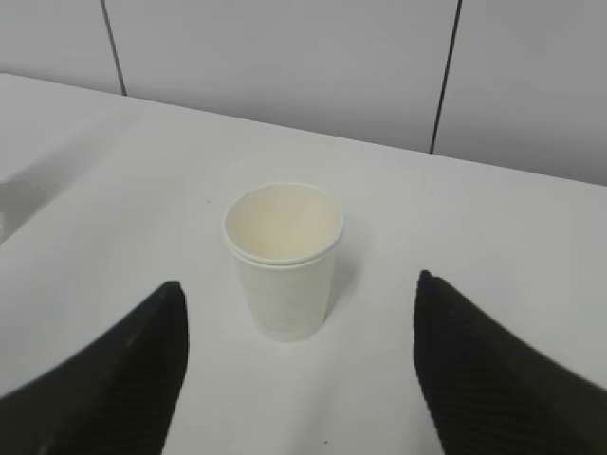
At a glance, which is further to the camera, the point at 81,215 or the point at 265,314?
the point at 81,215

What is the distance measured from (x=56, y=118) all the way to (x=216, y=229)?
31.0 centimetres

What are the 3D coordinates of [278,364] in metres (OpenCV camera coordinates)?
(-0.017, 0.097, 0.294)

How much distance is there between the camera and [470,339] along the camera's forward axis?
0.292 feet

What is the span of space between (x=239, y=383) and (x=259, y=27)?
0.384 metres

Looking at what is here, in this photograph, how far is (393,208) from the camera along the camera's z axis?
423mm

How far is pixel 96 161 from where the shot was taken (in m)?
0.491

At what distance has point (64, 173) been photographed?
47.3 cm

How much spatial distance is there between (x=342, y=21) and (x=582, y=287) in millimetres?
330

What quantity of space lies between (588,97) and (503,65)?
0.085 m

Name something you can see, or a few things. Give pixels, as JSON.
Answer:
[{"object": "paper cup", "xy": [283, 259]}]

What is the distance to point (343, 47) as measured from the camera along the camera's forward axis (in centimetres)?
49.6

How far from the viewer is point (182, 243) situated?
0.388m

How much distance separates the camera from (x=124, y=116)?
1.877ft

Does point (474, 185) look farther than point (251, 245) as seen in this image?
Yes

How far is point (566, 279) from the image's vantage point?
1.139 ft

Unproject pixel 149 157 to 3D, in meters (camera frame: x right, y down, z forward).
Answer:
(-0.166, -0.056, 0.497)

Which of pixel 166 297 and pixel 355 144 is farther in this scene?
pixel 355 144
